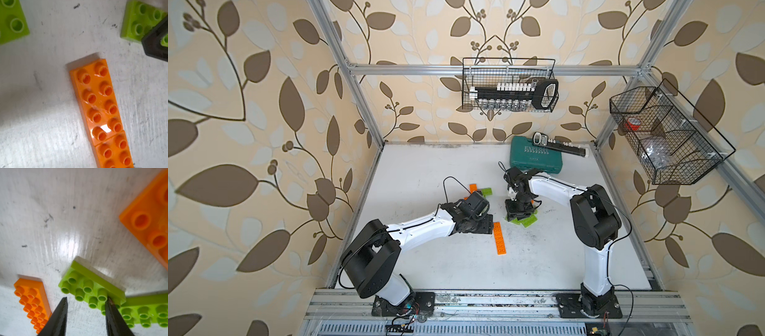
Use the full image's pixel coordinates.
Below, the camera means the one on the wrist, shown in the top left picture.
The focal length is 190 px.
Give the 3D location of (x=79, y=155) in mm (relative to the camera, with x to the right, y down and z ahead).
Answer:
(-5, 58, 172)

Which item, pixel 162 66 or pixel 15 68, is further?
pixel 162 66

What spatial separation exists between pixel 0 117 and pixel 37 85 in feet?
0.117

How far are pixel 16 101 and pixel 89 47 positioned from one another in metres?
0.073

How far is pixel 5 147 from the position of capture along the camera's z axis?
14.3 centimetres

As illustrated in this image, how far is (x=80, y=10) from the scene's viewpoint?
0.504 feet

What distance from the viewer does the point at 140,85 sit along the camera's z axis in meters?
0.191

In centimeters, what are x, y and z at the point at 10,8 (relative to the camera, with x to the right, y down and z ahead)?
(-4.9, -4.7, 11.7)

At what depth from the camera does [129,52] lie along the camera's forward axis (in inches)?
7.11

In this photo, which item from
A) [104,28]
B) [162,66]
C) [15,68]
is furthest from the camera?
[162,66]

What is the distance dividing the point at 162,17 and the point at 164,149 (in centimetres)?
12.7

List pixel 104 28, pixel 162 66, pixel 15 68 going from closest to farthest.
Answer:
1. pixel 15 68
2. pixel 104 28
3. pixel 162 66

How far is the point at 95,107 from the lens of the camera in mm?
161

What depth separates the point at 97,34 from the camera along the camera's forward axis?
0.163 metres

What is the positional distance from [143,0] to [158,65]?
61mm

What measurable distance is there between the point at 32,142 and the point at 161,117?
0.434ft

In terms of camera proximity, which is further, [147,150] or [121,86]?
[147,150]

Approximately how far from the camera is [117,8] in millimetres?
168

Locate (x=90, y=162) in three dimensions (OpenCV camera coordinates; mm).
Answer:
(5, 66, 178)

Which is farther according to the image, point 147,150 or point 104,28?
point 147,150

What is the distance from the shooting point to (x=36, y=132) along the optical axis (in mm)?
152

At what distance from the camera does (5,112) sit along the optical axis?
0.139 meters

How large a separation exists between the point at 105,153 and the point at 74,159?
2.6cm
